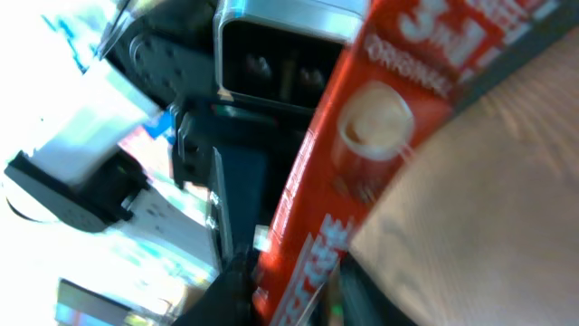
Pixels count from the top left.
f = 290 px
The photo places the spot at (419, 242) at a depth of 15.8 inches.
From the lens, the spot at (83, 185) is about 12.7 inches away.
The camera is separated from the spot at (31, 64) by 34.0 inches.
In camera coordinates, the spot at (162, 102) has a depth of 8.0 inches.
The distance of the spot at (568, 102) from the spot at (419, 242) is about 9.1 inches.
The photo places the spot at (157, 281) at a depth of 60.9 inches.
